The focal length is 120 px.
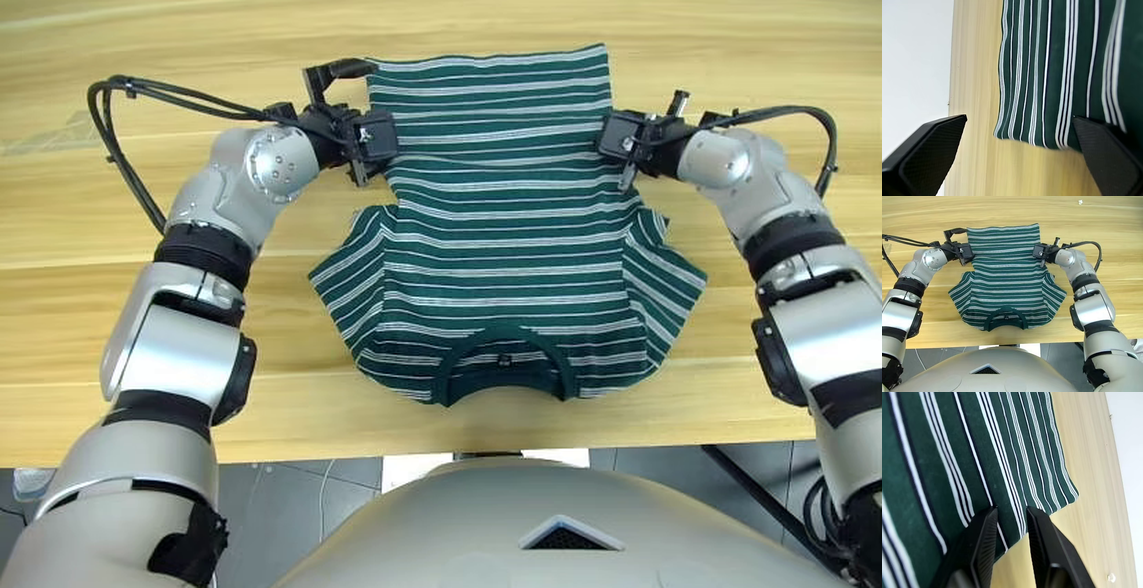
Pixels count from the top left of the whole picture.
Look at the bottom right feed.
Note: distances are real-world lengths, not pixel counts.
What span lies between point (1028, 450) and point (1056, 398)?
127 millimetres

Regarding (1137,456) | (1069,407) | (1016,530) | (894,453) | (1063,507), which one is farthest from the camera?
(1137,456)

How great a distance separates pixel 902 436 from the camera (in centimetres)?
6.9

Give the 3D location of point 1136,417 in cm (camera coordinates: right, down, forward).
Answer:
(42.8, -27.6, 41.0)

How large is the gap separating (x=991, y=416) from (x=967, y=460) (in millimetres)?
48

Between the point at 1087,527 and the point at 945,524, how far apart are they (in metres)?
0.233

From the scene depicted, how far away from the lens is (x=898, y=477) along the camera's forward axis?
0.226 feet

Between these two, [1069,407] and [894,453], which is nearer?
[894,453]

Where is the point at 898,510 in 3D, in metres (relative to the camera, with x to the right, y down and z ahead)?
(-0.063, 0.008, 0.067)

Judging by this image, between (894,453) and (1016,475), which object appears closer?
(894,453)

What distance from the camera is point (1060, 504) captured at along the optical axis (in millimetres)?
166

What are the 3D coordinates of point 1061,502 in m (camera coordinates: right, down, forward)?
(0.066, 0.006, 0.169)

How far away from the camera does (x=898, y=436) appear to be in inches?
2.71

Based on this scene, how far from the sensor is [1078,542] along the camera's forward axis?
0.194 m

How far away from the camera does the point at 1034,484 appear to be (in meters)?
0.142

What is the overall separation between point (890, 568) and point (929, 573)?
19mm

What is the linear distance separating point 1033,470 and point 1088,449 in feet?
0.675

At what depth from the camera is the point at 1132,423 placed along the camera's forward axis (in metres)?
0.425

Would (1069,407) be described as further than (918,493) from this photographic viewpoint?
Yes

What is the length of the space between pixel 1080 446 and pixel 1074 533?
170 mm

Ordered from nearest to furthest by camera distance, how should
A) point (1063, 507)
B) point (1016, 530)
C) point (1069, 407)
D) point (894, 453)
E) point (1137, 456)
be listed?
1. point (894, 453)
2. point (1016, 530)
3. point (1063, 507)
4. point (1069, 407)
5. point (1137, 456)

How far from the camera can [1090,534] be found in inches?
9.03

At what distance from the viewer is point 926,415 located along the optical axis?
78mm
